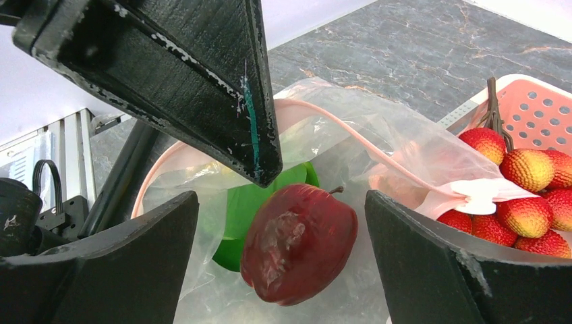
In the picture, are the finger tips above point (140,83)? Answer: no
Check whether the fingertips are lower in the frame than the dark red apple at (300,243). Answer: no
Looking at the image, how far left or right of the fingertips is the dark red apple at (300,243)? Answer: 0.4 inches right
